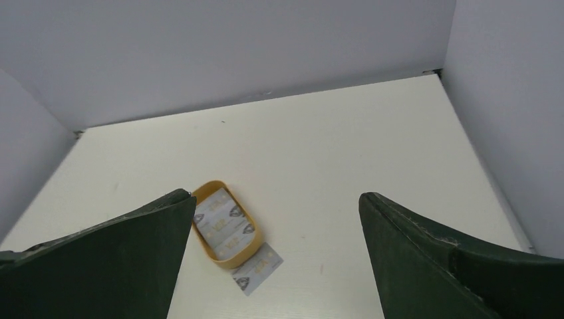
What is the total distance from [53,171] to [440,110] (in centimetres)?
113.6

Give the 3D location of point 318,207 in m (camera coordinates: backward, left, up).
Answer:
(-0.554, -0.074, -0.095)

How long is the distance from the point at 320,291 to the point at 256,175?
0.929 ft

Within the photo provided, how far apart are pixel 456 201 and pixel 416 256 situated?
0.491 m

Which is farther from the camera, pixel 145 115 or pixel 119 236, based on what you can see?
pixel 145 115

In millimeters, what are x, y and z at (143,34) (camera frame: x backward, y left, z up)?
(-717, 342, 313)

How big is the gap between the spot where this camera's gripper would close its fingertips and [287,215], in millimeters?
420

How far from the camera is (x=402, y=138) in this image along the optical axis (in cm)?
61.3

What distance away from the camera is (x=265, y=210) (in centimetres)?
57.9

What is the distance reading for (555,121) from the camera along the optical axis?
0.386 meters

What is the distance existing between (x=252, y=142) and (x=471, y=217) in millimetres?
478

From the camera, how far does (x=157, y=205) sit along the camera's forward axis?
0.111m

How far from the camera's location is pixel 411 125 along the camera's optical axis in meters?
0.628

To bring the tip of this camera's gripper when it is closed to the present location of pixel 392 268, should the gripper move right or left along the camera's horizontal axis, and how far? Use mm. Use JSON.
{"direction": "right", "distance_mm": 44}

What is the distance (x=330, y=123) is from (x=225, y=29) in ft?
1.126

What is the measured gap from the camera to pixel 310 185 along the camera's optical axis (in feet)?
1.940

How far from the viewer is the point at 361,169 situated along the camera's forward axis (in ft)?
1.929

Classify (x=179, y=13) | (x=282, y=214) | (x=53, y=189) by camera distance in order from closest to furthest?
(x=282, y=214), (x=179, y=13), (x=53, y=189)

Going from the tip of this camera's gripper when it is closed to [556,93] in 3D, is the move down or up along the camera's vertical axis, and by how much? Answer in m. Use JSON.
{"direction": "up", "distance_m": 0.105}

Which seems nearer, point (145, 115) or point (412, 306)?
point (412, 306)

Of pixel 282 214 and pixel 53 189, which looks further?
pixel 53 189

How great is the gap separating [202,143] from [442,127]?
0.572m

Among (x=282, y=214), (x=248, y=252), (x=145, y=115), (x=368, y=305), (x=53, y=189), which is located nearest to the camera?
(x=368, y=305)

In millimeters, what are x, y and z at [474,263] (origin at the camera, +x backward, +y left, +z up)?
(-61, -42, -23)

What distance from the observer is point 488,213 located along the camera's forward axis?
18.51 inches

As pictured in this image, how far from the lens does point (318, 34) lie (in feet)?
2.280

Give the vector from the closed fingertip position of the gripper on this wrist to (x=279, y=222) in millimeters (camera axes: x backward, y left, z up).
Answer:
(-403, -1, -106)
